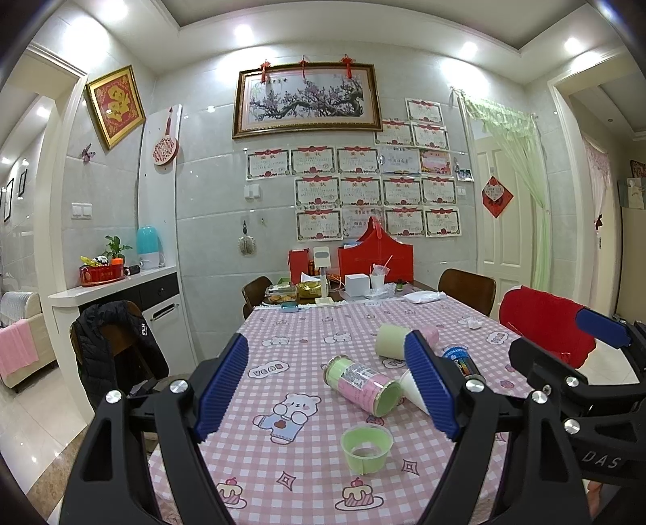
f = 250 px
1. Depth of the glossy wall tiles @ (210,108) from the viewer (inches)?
52.6 in
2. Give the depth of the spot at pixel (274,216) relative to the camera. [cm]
146.2 cm
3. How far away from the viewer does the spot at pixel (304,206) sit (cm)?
146.1 cm
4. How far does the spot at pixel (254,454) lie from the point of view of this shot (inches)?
10.6 in
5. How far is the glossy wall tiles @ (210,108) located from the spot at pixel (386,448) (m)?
1.937 m
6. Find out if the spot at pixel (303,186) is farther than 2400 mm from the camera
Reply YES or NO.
NO
